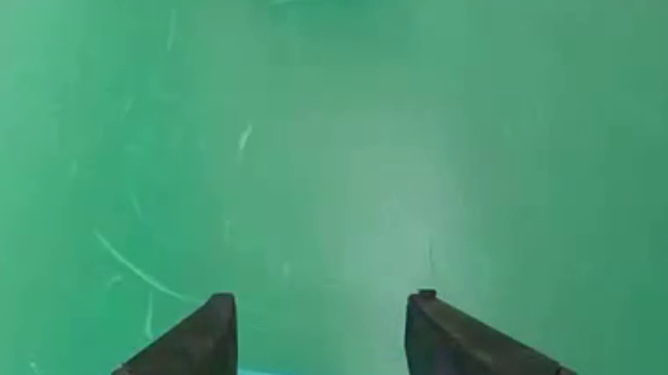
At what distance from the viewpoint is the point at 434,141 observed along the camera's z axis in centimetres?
26.9

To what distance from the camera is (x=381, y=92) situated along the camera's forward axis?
0.28m

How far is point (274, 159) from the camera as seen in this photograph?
26.6 centimetres

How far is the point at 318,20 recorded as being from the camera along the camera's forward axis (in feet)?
0.95

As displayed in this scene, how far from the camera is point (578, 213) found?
0.851 ft

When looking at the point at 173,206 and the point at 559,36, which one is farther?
the point at 559,36

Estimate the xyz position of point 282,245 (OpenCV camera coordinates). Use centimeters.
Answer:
(-2.3, 2.6, 25.3)

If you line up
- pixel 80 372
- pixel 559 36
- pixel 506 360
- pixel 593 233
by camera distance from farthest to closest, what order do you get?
pixel 559 36, pixel 593 233, pixel 80 372, pixel 506 360

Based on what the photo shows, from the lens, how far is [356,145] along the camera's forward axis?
268mm

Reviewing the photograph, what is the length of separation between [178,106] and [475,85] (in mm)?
141

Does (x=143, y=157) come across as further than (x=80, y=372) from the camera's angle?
Yes

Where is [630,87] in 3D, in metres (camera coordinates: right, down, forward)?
(0.134, -0.045, 0.279)

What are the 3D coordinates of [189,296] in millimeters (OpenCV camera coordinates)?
(-64, 48, 245)

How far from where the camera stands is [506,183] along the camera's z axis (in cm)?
26.3

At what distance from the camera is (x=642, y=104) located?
276 millimetres

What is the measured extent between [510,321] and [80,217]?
7.74 inches

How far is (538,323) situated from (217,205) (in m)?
0.15

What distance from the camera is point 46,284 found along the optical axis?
245 millimetres

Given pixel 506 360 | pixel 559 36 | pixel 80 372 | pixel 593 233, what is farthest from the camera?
pixel 559 36

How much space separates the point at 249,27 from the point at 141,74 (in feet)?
0.19

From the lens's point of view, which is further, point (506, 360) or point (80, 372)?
point (80, 372)

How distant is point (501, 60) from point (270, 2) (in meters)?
0.12

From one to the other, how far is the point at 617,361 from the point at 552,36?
5.92 inches
